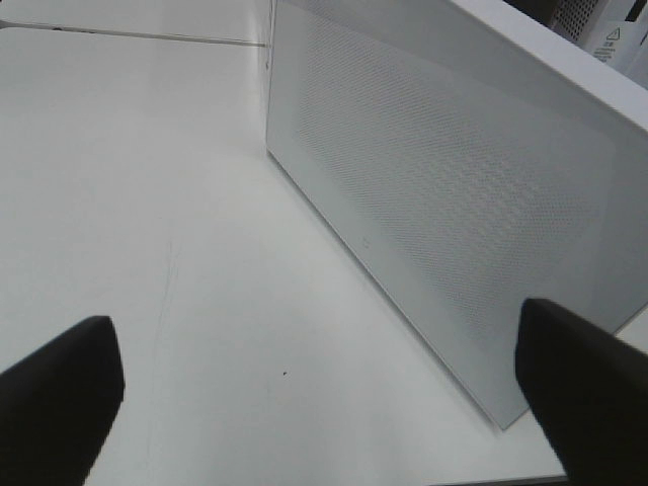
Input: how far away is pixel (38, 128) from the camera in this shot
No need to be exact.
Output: around 489 mm
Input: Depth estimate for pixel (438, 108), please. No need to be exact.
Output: around 275 mm
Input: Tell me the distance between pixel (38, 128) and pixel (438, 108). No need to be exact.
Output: around 401 mm
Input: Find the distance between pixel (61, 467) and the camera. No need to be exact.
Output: around 95 mm
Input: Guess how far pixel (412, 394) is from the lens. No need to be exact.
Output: around 345 mm
